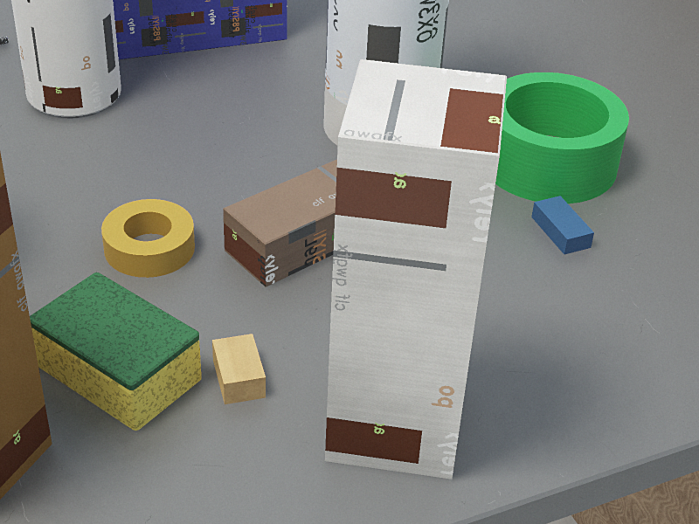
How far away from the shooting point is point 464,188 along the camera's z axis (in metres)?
0.537

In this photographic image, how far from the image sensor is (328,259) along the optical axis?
807mm

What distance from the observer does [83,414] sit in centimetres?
69.0

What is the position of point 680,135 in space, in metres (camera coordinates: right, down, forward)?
(0.262, -0.100, 0.943)

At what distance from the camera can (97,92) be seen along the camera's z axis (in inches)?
36.12

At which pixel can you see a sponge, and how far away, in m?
[116,349], 0.675 m

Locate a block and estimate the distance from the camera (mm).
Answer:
[238, 368], 699 mm

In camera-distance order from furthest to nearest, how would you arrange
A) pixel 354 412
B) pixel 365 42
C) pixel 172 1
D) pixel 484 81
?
pixel 172 1, pixel 365 42, pixel 354 412, pixel 484 81

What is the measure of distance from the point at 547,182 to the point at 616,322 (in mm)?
132

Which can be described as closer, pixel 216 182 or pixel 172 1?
pixel 216 182

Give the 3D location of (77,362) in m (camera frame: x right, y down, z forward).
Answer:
(-0.156, 0.058, 0.681)

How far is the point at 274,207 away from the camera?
78.7cm

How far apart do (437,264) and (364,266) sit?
1.39 inches

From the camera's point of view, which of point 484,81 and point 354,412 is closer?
point 484,81

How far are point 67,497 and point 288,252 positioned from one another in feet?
0.723

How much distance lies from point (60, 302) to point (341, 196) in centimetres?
23.3

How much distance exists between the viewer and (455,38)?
104.8 centimetres

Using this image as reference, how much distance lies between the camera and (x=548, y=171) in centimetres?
84.9

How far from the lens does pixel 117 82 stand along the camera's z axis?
937mm
